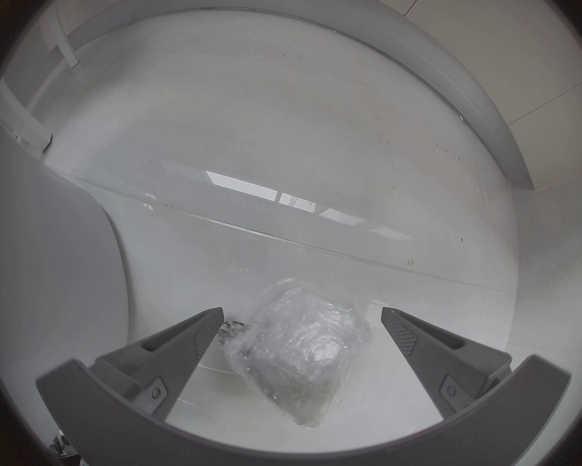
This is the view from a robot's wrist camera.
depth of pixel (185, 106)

roughly 128 mm

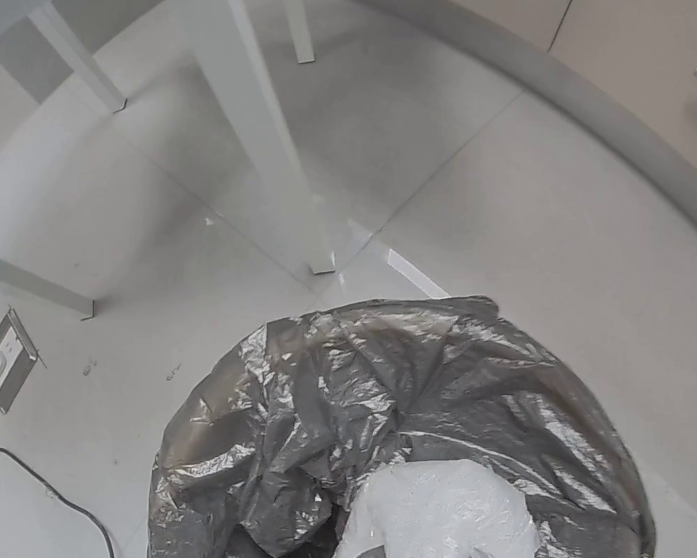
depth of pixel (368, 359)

roughly 155 mm

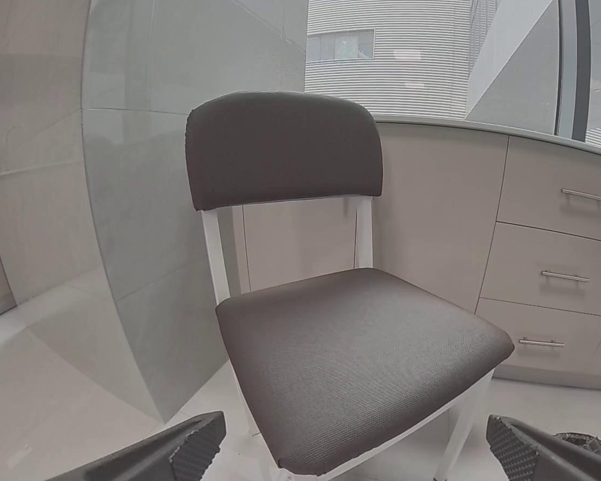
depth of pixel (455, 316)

roughly 385 mm

